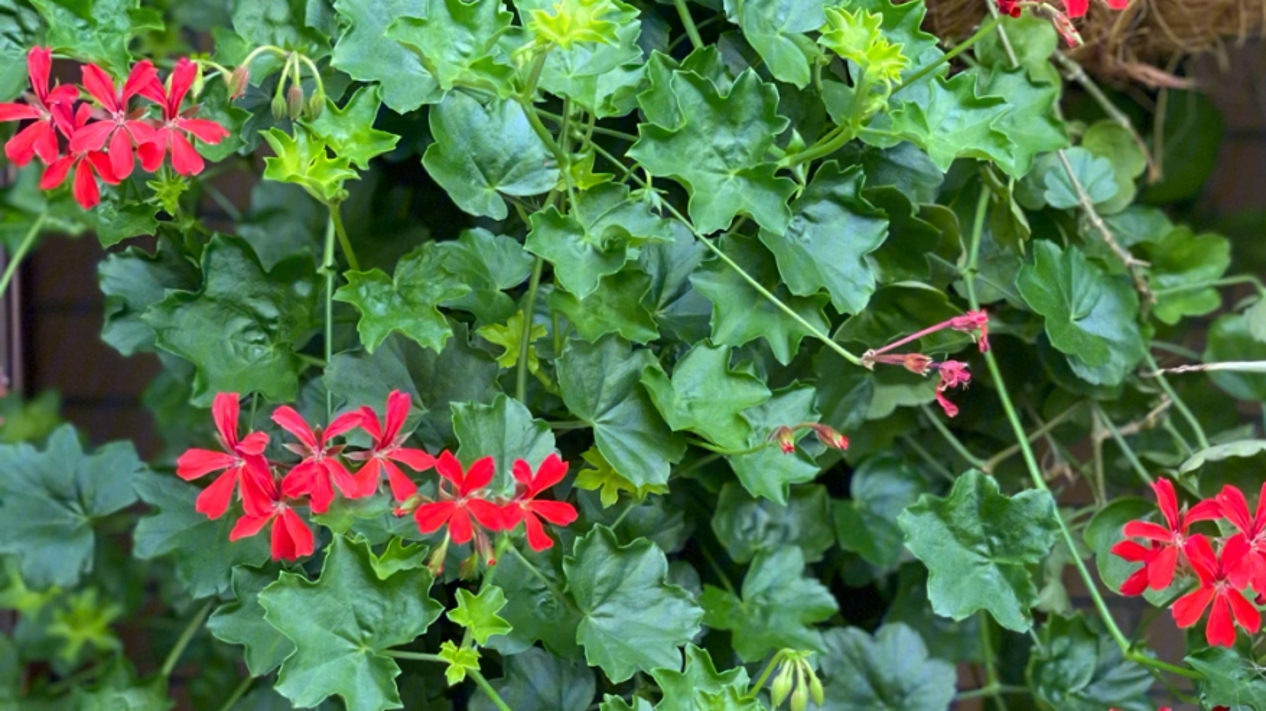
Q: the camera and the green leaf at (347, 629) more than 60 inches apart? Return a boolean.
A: False
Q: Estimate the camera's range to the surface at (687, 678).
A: I'd estimate 39.7 inches.
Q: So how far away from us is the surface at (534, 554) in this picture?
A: 41.8 inches from the camera.
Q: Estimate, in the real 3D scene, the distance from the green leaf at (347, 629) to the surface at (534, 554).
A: Looks like 3.9 inches.
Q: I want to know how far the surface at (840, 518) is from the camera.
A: It's roughly 45.5 inches from the lens.
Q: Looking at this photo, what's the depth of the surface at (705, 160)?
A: Depth: 40.0 inches.
